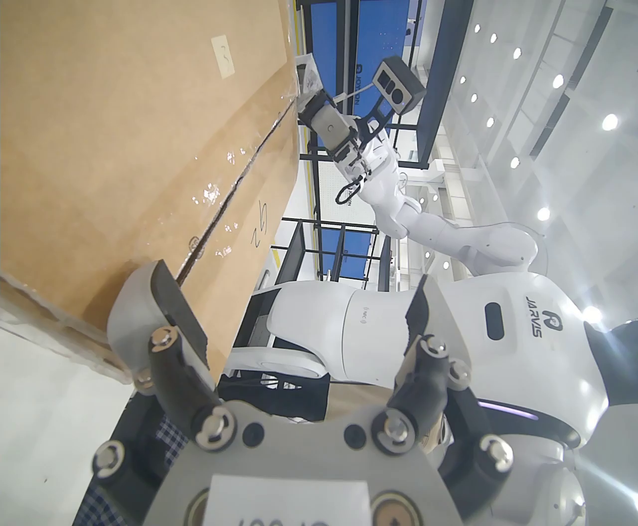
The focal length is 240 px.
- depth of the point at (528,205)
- 376.5 cm.
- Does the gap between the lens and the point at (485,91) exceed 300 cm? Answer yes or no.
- Yes.
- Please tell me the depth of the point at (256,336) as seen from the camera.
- 65.5 cm.
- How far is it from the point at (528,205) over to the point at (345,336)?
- 501.8 cm.
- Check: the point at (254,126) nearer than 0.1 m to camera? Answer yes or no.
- No.
